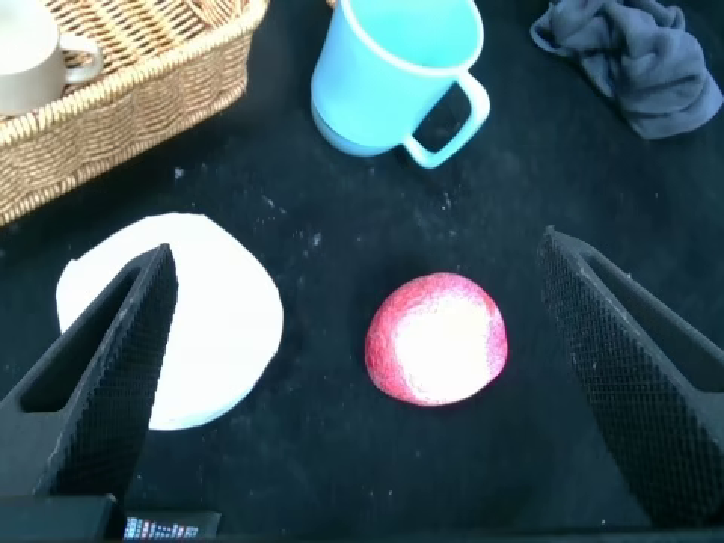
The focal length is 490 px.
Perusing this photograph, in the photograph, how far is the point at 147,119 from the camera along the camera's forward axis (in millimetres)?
252

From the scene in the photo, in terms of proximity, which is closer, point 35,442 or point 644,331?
point 35,442

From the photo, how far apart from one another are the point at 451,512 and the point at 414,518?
0.074 ft

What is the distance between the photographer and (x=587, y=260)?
109 millimetres

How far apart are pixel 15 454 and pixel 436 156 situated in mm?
269

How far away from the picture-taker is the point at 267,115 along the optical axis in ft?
1.012

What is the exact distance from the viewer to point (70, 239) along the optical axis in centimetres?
24.5

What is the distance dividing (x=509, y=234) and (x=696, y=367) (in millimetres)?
262

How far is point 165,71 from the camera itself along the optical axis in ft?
0.739

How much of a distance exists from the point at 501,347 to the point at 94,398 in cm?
21.2

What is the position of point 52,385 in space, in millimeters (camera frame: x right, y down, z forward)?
(-49, 18, 73)

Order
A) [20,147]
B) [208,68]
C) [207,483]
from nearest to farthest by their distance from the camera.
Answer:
1. [20,147]
2. [207,483]
3. [208,68]

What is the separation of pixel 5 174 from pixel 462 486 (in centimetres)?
27.9

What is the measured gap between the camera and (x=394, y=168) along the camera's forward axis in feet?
1.078

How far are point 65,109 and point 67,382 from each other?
17.2cm

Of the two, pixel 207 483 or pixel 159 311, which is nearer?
pixel 159 311

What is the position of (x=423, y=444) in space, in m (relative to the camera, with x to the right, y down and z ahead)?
(0.033, 0.096, 0.275)

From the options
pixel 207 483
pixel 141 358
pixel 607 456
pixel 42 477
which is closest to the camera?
pixel 42 477

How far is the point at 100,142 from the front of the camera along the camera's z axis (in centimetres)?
23.7

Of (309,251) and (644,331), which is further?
(309,251)

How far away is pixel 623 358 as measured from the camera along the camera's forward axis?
0.092 m

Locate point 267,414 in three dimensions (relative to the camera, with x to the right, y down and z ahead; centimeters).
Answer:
(-4.9, 7.4, 25.1)

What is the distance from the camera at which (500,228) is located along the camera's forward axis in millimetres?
342
